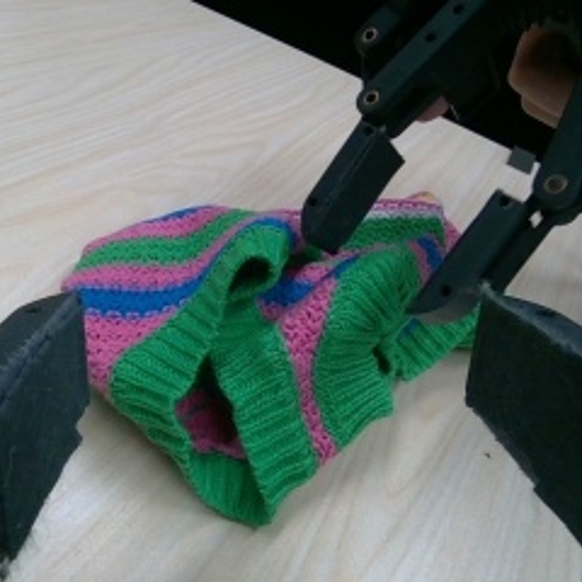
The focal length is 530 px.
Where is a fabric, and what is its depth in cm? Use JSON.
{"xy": [255, 340], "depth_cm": 16.0}
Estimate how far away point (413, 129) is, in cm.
44.3
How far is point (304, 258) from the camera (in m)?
0.180
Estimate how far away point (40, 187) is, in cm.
26.6
